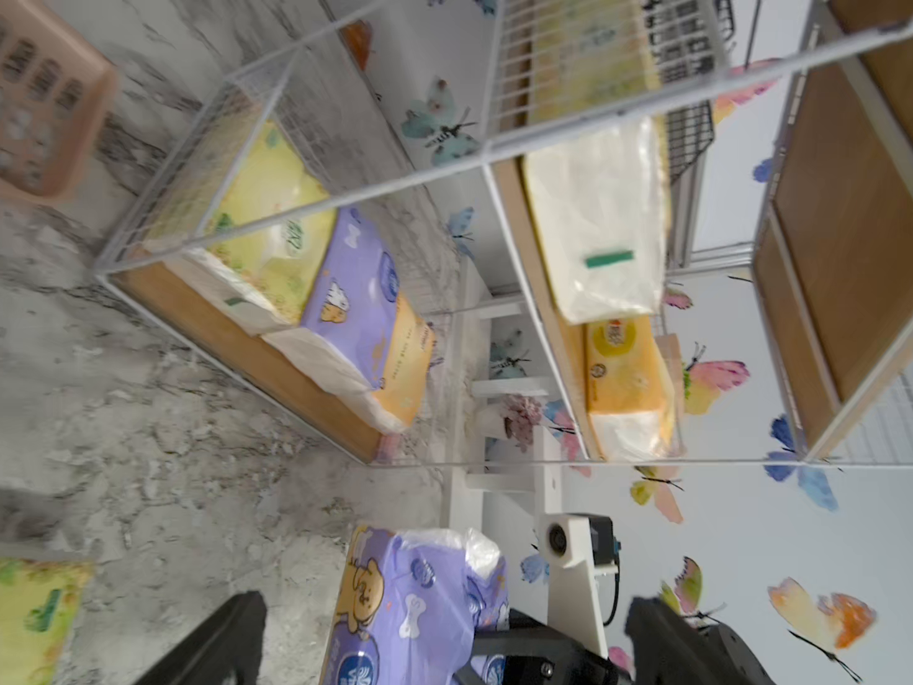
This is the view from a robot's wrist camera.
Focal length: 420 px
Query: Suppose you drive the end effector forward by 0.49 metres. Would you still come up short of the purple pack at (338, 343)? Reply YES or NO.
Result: NO
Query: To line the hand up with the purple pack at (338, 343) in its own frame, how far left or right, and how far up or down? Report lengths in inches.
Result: left 3.3, down 1.5
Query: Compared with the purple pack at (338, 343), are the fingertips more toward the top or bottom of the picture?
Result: bottom
